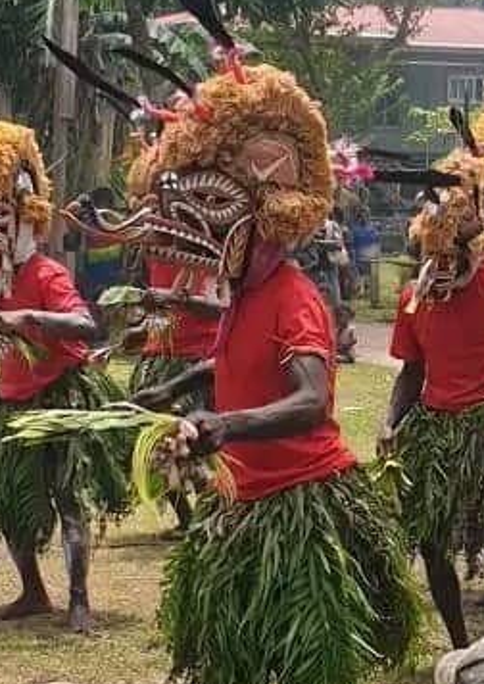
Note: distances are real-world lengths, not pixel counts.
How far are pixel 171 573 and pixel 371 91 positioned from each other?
24.1m

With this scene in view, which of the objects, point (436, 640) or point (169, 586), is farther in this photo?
point (436, 640)

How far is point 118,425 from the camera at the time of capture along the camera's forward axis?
15.2 feet

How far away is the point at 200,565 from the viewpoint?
504 centimetres

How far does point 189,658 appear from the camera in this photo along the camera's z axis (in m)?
5.07

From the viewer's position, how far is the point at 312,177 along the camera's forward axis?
5.12 metres

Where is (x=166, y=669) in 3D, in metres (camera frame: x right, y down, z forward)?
(-0.28, 1.22, 6.91)

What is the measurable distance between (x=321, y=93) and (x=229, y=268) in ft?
76.9

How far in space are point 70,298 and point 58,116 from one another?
6832 mm

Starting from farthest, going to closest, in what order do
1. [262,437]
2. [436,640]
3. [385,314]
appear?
[385,314]
[436,640]
[262,437]

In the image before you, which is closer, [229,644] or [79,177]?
[229,644]

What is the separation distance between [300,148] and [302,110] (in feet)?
0.35

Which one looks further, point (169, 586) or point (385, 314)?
point (385, 314)

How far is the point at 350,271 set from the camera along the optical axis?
62.9 ft

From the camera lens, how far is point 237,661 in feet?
16.2

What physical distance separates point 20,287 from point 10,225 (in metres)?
0.27

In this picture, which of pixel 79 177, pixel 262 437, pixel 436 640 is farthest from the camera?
pixel 79 177

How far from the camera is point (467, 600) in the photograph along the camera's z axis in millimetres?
8130

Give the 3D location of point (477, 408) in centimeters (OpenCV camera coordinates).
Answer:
(88, 25, 682)

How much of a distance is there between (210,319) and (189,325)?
0.76ft

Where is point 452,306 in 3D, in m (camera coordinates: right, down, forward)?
(0.77, -0.13, 6.69)

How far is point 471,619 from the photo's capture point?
7807mm

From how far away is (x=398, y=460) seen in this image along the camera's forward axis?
22.2 feet
